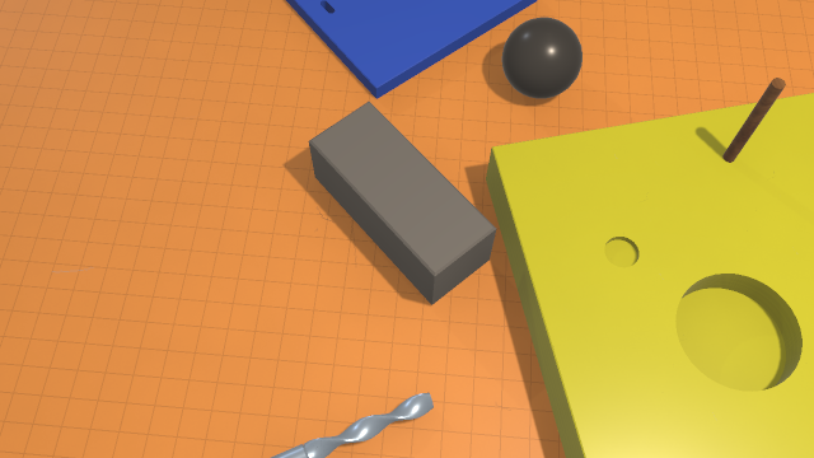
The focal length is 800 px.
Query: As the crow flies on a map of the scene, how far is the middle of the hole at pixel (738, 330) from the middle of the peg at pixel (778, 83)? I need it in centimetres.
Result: 8
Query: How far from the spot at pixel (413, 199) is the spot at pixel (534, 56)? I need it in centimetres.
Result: 10
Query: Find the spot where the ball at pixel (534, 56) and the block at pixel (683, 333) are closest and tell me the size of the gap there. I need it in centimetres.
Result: 3
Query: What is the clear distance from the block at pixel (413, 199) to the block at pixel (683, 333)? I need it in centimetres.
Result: 1
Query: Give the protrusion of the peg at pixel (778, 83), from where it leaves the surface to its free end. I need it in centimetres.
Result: 5
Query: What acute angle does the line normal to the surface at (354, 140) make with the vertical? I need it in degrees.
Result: 0
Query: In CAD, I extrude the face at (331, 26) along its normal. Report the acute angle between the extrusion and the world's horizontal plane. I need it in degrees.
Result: 89
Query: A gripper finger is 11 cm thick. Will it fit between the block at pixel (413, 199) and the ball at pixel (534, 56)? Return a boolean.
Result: False
